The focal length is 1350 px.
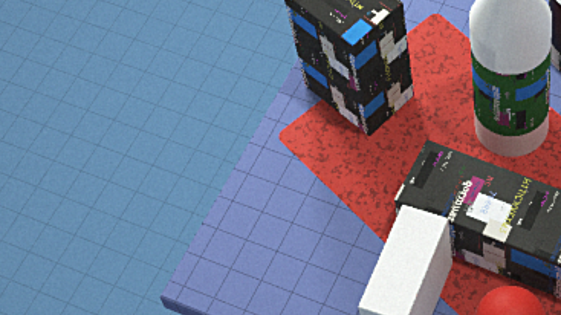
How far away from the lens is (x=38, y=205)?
239.9 cm

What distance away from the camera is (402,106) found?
1408mm

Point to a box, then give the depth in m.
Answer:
(407, 283), 1.200 m

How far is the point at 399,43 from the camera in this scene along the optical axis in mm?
1320

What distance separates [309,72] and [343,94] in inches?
2.05

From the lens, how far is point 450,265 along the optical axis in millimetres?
1298

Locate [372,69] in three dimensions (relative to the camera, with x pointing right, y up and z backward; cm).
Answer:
(8.9, 8.5, -131.1)

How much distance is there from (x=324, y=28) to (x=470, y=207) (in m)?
0.22

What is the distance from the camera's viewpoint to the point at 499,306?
1207 mm

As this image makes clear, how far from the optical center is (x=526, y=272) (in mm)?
1261

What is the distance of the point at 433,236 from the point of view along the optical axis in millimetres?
1220

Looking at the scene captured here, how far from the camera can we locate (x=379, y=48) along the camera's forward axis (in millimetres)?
1296

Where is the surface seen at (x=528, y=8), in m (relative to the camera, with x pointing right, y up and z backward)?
(0.219, 0.132, -1.177)
